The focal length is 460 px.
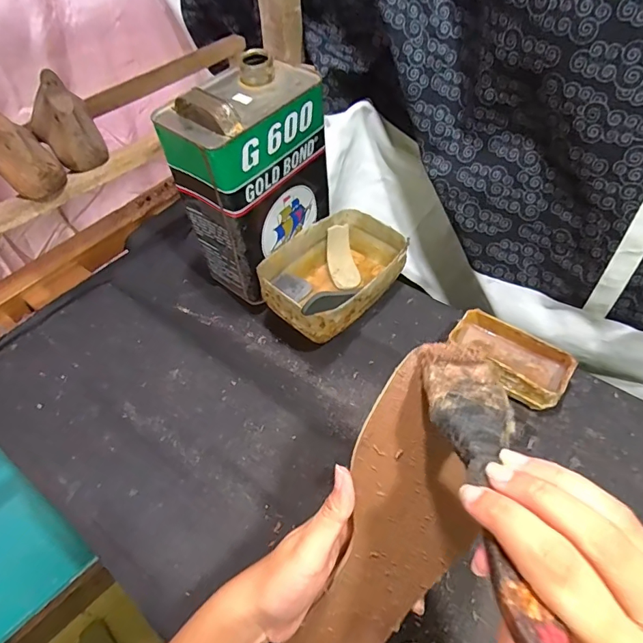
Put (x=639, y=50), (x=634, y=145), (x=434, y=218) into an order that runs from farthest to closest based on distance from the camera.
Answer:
(x=434, y=218), (x=634, y=145), (x=639, y=50)

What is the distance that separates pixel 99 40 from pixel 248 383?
77.6cm

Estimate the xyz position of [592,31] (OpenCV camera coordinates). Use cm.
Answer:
(26.1, -28.1, 44.1)

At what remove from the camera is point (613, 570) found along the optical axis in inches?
6.14

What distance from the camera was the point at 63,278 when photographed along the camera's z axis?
2.174 ft

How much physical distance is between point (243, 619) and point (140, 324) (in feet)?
1.361

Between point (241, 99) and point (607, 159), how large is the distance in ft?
1.312

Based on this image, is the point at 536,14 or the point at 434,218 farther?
the point at 434,218

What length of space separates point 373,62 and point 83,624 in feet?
4.386

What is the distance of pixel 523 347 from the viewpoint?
52.5 centimetres

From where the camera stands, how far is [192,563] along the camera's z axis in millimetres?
411

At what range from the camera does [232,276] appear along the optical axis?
592 mm

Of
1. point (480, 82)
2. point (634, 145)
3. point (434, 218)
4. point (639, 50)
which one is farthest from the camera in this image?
point (434, 218)

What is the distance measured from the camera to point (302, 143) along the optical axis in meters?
0.511

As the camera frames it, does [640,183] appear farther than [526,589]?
Yes

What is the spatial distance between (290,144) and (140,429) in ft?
1.161

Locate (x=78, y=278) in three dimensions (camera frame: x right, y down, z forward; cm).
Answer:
(-35.8, -6.4, 67.1)

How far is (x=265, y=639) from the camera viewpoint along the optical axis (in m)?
0.284

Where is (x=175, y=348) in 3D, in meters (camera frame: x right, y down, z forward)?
(-0.182, 0.034, 0.569)

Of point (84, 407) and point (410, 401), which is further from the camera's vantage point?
point (84, 407)

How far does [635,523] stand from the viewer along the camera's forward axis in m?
0.175

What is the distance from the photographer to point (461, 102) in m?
0.611

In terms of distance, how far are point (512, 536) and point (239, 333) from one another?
1.618 ft
